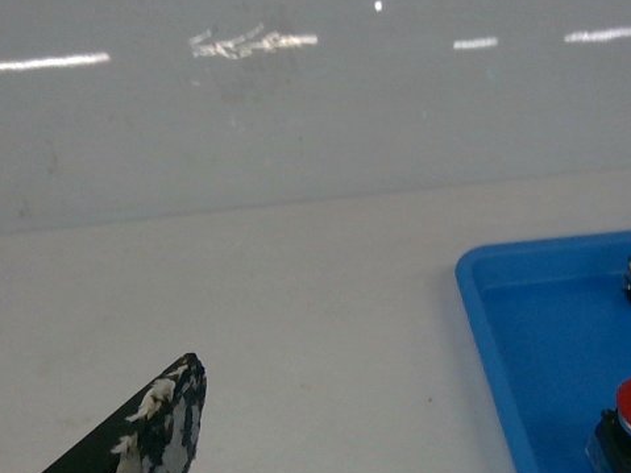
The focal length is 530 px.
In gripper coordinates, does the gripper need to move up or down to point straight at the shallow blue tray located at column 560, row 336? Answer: down
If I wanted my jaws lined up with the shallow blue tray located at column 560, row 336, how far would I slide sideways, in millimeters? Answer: right 134mm
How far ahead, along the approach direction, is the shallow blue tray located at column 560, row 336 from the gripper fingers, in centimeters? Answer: 25.0cm
